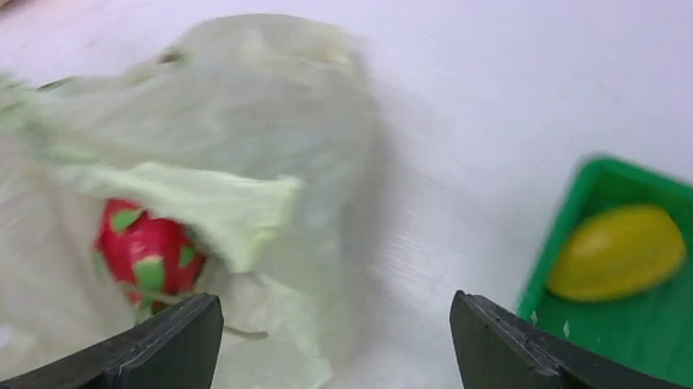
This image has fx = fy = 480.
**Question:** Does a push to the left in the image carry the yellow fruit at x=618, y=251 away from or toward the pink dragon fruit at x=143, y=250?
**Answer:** toward

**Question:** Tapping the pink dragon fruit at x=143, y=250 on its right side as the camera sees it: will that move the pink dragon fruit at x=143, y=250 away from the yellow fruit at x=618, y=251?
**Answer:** yes

